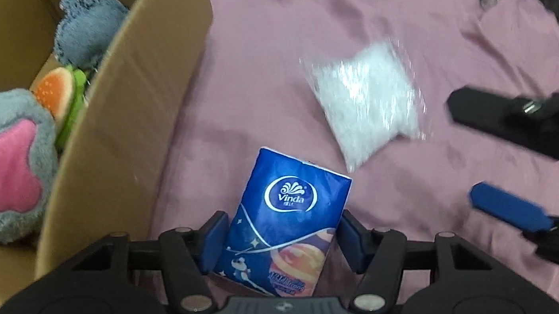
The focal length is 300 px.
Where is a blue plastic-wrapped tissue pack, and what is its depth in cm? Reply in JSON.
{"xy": [292, 219], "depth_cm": 12.8}
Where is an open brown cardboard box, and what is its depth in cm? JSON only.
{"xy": [127, 119], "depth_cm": 11.0}
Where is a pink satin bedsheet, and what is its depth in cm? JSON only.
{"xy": [286, 0], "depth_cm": 22.3}
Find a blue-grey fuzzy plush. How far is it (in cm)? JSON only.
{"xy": [87, 27], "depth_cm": 16.0}
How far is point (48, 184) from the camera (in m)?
0.12
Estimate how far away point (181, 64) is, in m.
0.15
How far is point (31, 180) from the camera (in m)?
0.11
